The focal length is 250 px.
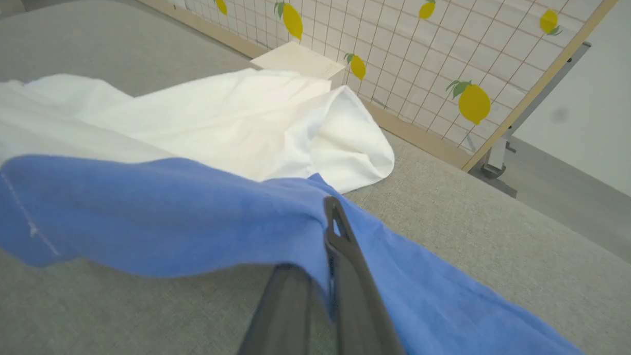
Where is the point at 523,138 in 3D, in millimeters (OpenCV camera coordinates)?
(635, -119, 766)

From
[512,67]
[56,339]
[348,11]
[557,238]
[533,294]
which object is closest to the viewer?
[56,339]

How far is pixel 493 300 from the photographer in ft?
0.55

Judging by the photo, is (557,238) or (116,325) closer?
(116,325)

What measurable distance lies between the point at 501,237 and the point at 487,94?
1.756 feet

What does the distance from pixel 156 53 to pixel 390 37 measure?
56.8 cm

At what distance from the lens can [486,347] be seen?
14.9cm

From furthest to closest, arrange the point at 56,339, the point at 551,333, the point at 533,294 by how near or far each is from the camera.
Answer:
the point at 533,294, the point at 551,333, the point at 56,339

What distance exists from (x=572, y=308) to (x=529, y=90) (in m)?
0.55

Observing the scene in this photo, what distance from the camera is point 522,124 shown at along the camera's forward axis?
74.4 centimetres

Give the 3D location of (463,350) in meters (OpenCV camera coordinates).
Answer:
(0.088, 0.103, 0.147)

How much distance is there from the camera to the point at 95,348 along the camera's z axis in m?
0.13

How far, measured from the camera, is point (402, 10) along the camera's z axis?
24.00 inches

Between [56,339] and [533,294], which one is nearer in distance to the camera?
[56,339]

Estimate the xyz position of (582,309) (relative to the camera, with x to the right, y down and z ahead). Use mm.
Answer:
(209, 103, 187)

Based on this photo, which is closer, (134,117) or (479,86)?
(134,117)

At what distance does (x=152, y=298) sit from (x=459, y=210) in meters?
0.24

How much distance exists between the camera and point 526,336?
15.3 centimetres

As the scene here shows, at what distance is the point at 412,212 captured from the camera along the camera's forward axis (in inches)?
8.50

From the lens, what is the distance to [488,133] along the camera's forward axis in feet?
2.18

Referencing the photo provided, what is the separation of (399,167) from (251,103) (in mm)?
156

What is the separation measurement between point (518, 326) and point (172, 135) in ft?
0.94

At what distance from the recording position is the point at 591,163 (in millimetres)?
696
